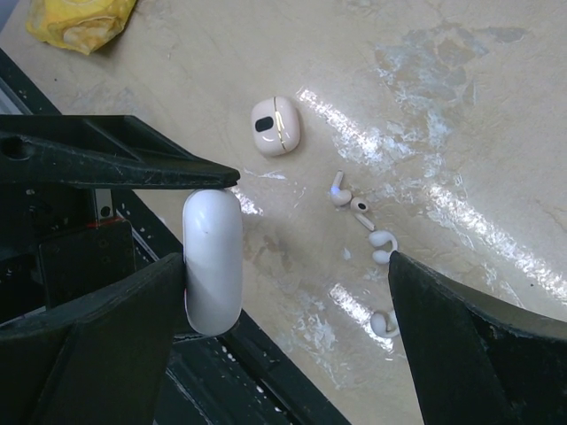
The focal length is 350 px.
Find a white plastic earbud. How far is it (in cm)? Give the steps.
Position in the image: (341, 197)
Edges: (334, 179), (344, 204)
Size in pixels = sqrt((344 - 334)**2 + (204 - 179)**2) = 27 px
Physical size ~ 2.4 cm
Depth = focal length * physical size / size in pixels = 350 * 2.4 / 27 = 31.1 cm
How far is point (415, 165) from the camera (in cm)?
29.4
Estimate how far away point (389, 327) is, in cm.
29.1
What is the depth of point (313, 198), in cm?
32.2
